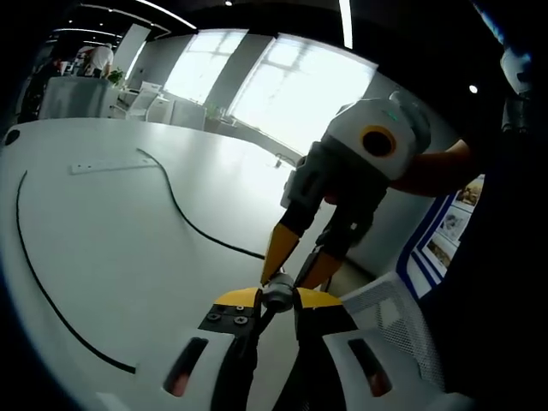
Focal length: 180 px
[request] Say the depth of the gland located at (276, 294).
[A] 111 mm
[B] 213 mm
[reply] A
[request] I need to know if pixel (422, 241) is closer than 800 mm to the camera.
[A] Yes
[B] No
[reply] B
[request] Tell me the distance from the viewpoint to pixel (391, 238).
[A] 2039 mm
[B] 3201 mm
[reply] A
